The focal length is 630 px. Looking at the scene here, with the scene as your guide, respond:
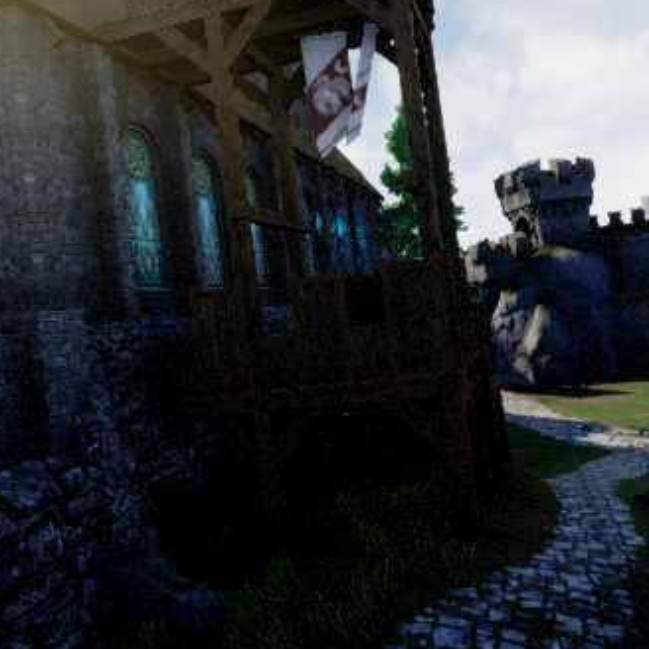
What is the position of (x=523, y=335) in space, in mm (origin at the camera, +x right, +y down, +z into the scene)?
(15355, 680, 47534)

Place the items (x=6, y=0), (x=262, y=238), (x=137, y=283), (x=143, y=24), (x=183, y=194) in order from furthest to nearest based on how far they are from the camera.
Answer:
1. (x=262, y=238)
2. (x=183, y=194)
3. (x=137, y=283)
4. (x=143, y=24)
5. (x=6, y=0)

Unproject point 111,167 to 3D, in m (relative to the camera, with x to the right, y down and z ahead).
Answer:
(-4.42, -3.37, 13.56)

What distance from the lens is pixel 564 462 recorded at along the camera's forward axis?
991 inches

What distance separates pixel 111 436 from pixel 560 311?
137 ft

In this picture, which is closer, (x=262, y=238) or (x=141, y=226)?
(x=141, y=226)

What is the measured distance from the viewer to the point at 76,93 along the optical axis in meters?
13.4

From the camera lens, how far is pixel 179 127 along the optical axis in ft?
53.5

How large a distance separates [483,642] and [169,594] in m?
4.69

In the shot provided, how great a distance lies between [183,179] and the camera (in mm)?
16376

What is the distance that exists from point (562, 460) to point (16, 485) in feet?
71.2

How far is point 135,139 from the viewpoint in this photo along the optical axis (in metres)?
15.3

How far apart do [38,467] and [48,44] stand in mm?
8266

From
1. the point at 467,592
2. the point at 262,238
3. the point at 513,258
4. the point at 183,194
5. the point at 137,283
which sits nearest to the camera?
the point at 467,592

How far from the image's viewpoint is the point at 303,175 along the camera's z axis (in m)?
26.0

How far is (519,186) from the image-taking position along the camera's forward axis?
52327 mm

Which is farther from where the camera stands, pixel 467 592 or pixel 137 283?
pixel 137 283

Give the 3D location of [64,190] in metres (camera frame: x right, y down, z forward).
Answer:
(-5.07, -2.70, 12.82)

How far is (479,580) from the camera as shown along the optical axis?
9774 millimetres

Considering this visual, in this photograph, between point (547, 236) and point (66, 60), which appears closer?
point (66, 60)

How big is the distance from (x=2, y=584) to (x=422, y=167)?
8.92 metres

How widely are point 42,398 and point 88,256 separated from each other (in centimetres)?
377

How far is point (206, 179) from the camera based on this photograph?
1839 cm
